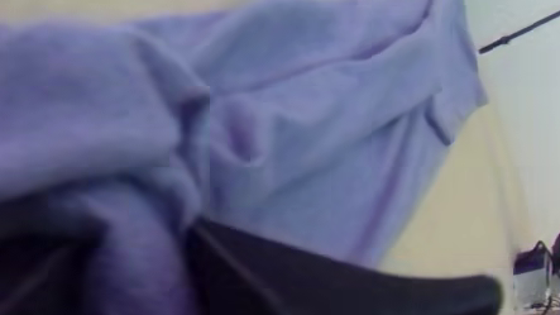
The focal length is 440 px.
Q1. Is it the case that pixel (389, 22) lies farther from the camera than pixel (255, 30)?
A) Yes
B) No
A1. A

Q2. Is it the case that pixel (85, 158) lies farther from the camera than pixel (460, 147)?
A) No
B) Yes
A2. A

Q3. Is it the case that pixel (307, 65) lies farther from the camera than pixel (146, 304)?
A) No
B) Yes
A3. B

Q4. Pixel (56, 196) is less than 40 mm from camera, true?
A) No
B) Yes
A4. A

Q5. Find the real distance, not the image one, between pixel (389, 22) and pixel (255, 30).
A) 152 mm
B) 79 mm
A5. A

